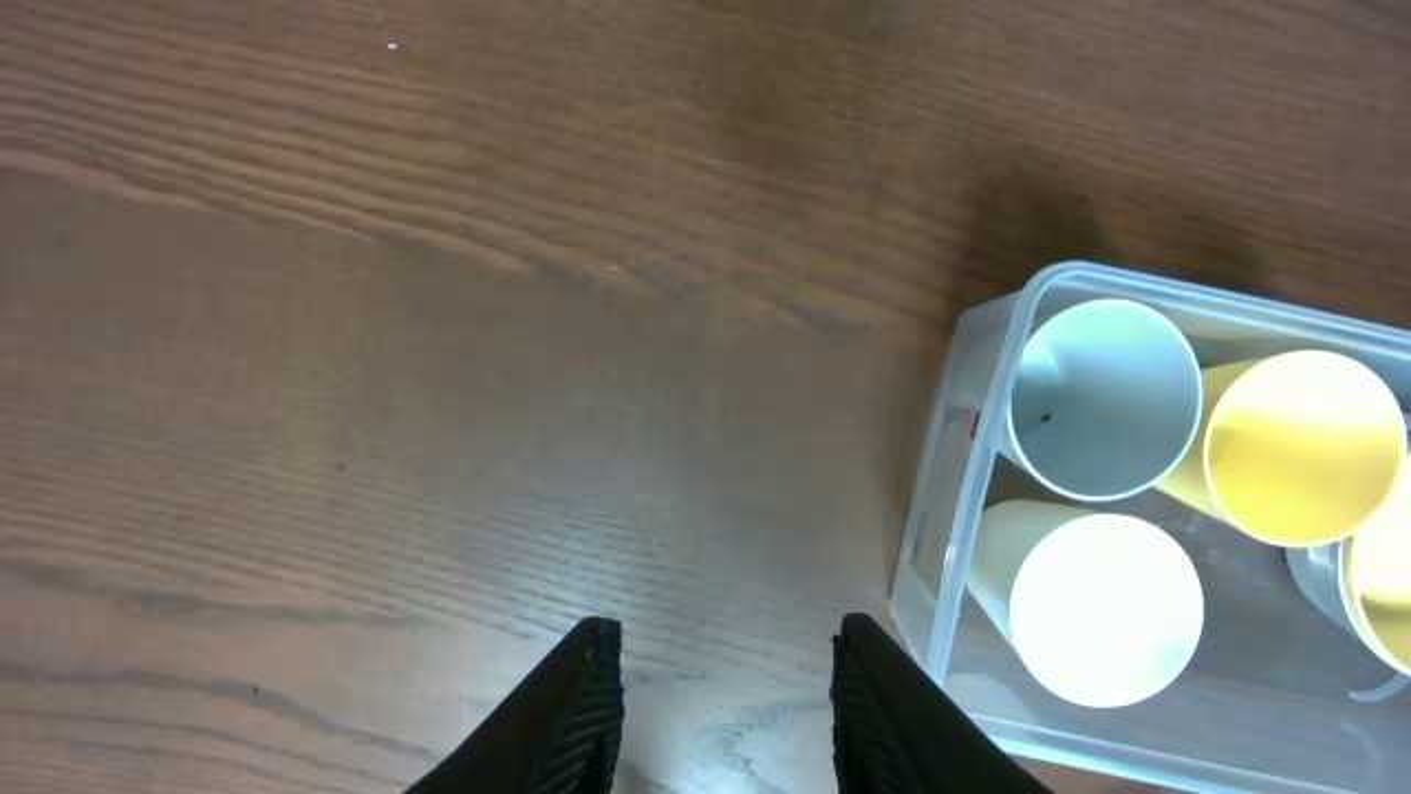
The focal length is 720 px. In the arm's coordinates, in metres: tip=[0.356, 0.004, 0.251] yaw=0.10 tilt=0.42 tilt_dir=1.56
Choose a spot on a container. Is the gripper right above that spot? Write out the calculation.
Container: at (1282, 717)
Going straight down, the gripper lands at: (683, 446)
Gap right in the picture ≈ 0.318 m
Gap up in the picture ≈ -0.143 m
Picture right, in the arm's axes = (cos(yaw), sin(yaw)) = (cos(0.10), sin(0.10)) = (0.995, 0.100)
Picture up, in the arm's axes = (-sin(yaw), cos(yaw)) = (-0.100, 0.995)
Move = gap right * picture right + gap up * picture up = 0.318 * (0.995, 0.100) + (-0.143) * (-0.100, 0.995) = (0.331, -0.110) m
New position = tip + move = (0.356, 0.004) + (0.331, -0.110) = (0.687, -0.106) m
Length of the move = sqrt(0.331^2 + (-0.110)^2) = 0.349 m
Lined up (within 0.02 m)? 0.349 >= 0.02, so no
